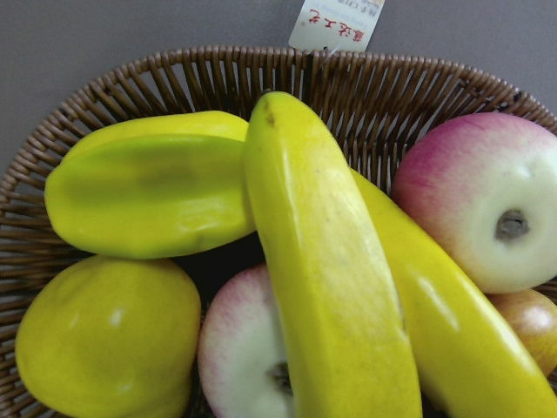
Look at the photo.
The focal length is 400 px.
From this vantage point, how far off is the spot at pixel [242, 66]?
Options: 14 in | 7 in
7 in
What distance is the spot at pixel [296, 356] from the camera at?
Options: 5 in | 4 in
5 in
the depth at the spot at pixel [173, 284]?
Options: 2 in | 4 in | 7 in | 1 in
7 in
